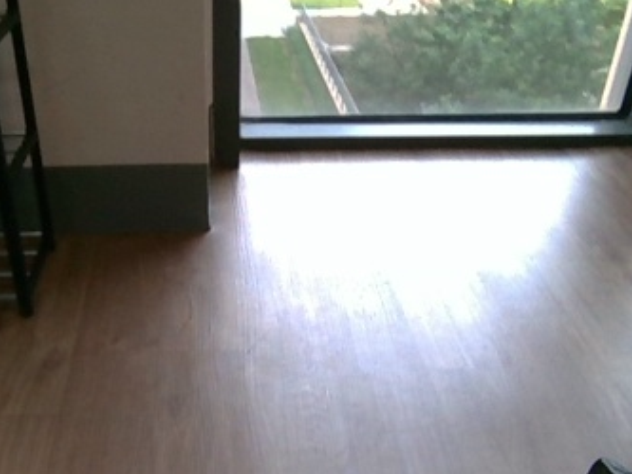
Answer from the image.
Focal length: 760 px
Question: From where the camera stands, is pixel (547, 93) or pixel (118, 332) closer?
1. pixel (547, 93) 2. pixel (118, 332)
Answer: 2

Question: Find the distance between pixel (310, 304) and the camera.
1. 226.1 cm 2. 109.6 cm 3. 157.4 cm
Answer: 2

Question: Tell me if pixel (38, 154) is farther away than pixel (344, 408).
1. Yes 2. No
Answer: 1

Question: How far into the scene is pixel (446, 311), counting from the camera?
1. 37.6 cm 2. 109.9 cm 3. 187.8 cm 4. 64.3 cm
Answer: 2

